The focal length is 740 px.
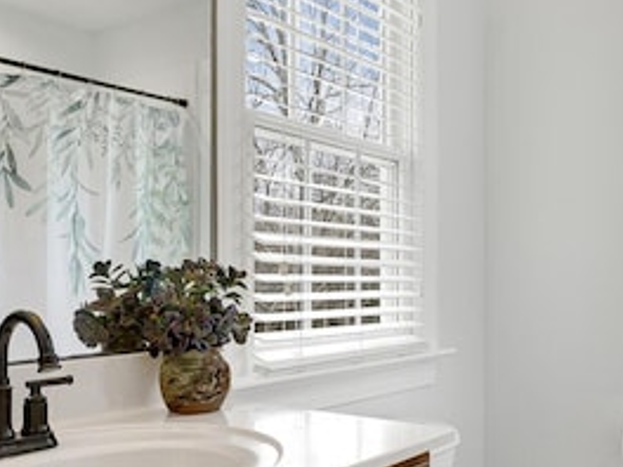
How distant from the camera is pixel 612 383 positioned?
231 centimetres

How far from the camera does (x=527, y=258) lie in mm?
2531

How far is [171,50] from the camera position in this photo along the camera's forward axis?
160 centimetres

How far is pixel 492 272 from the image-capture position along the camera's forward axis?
261 cm

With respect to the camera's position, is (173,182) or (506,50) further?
(506,50)

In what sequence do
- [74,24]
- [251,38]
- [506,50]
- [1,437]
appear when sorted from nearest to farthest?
[1,437] → [74,24] → [251,38] → [506,50]

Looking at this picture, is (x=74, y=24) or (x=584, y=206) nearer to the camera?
(x=74, y=24)

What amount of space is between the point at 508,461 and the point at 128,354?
1624mm

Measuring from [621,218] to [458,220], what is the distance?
1.74 ft

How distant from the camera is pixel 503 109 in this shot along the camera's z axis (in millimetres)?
2632

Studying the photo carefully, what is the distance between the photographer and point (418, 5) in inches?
94.0

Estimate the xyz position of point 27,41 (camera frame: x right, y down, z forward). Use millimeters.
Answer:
(-493, -332, 1367)

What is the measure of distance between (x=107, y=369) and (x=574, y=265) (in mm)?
1647

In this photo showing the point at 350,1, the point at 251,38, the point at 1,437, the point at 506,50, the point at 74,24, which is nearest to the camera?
the point at 1,437

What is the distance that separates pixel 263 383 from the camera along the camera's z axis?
1724mm

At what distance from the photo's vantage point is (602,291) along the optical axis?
7.74 ft

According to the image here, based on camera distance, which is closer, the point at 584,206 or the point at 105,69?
the point at 105,69

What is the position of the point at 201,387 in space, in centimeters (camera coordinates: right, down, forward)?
(-20, 29, 137)

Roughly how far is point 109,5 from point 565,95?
160 cm

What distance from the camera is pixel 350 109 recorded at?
2130 millimetres

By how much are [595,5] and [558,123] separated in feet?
1.31

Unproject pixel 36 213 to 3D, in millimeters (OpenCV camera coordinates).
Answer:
(-481, -31, 1353)

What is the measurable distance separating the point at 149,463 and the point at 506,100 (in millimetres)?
1939
